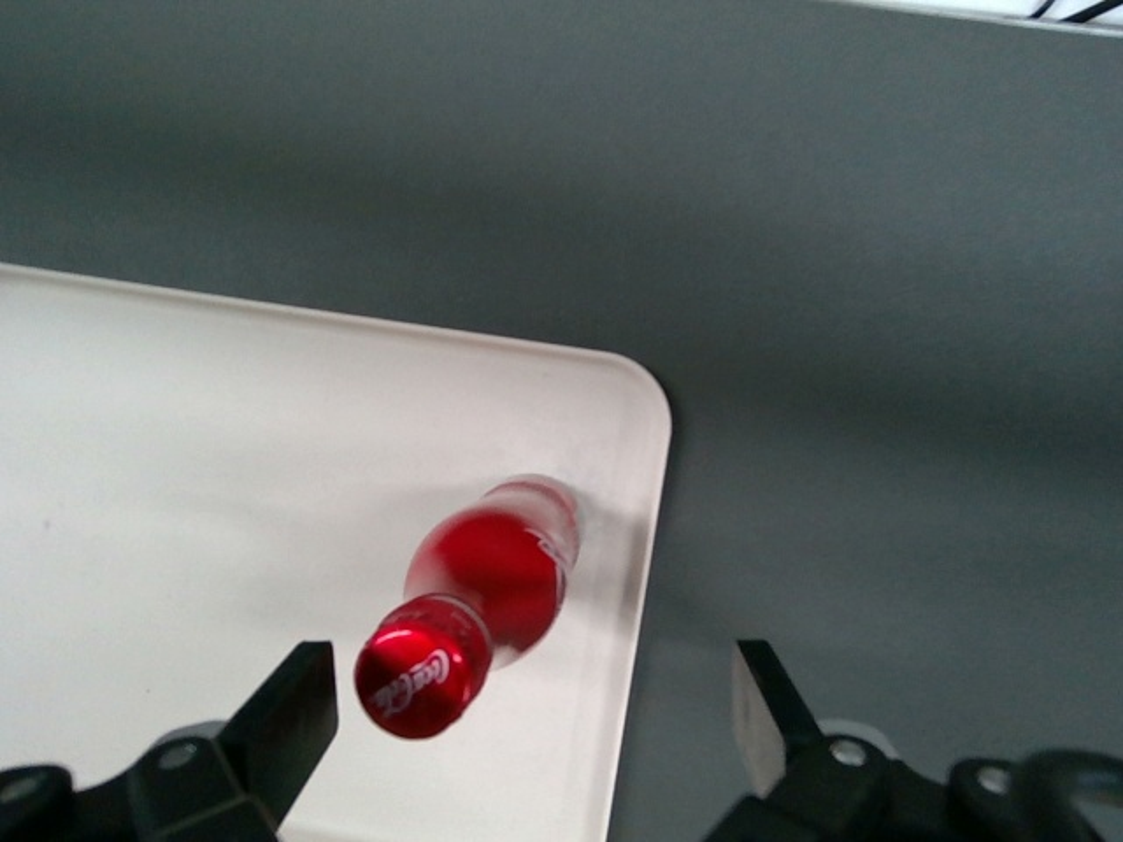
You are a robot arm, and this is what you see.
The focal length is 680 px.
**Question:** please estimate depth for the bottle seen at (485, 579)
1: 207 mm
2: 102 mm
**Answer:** 1

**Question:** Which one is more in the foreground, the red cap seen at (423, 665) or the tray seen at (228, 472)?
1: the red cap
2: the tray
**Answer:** 1

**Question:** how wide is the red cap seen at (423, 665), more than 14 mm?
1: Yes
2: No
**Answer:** 1

